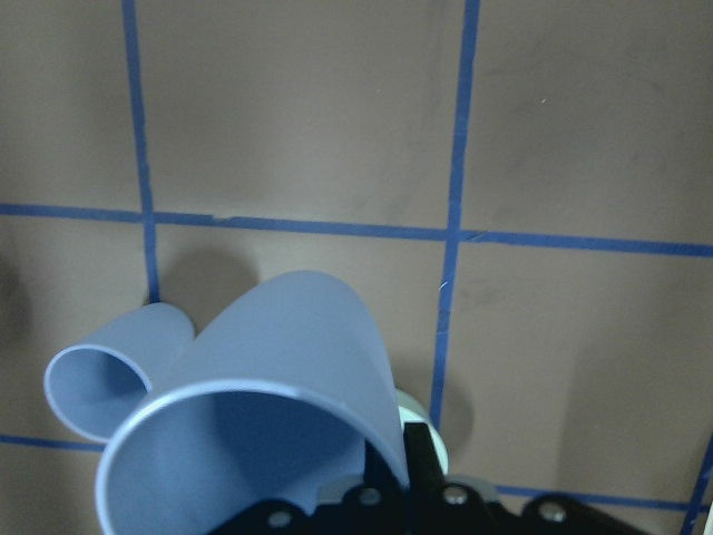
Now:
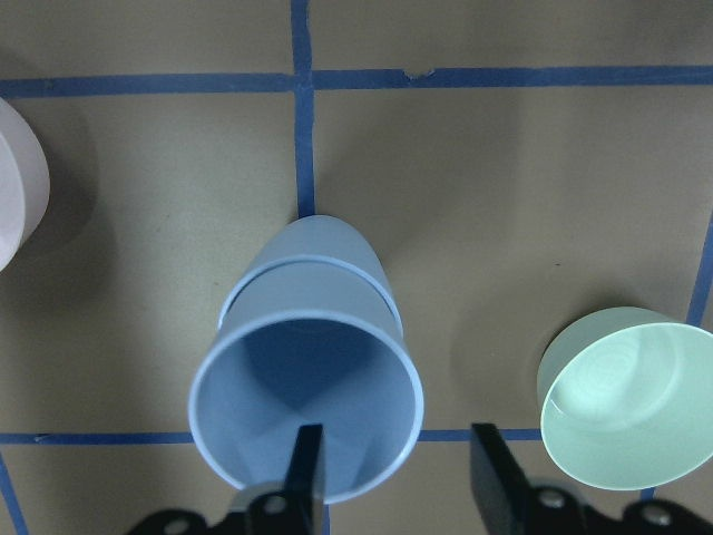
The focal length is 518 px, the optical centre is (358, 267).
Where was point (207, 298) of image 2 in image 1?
hidden
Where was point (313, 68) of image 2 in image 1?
[154, 210]
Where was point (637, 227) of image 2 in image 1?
[384, 331]
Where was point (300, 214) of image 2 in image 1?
[150, 301]
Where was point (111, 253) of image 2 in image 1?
[29, 315]
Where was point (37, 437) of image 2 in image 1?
out of view
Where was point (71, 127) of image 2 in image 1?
[4, 234]
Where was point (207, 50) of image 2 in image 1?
[87, 194]
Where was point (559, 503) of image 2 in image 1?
on the gripper
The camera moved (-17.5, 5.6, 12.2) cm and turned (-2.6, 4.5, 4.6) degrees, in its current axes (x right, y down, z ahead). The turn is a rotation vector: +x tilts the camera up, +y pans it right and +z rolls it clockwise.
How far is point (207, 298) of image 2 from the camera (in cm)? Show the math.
In image 1: hidden, so can't triangulate
Depth ≈ 32.6 cm
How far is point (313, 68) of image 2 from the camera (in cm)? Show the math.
In image 1: (154, 210)
Lens distortion: small
Without the rotation = (154, 210) rotated by (2.6, -4.5, -4.6) degrees = (99, 203)
Shift in x = 99 - 313 = -214 px
Pixels from centre = 99 - 358 = -259 px
Depth = (focal length * move right - pixels from centre * move ahead) / shift = (518 * (-17.5) - (-259) * 12.2) / (-214) = (-9065 - (-3159.8)) / (-214) = -5905.2 / (-214) = 27.6 cm
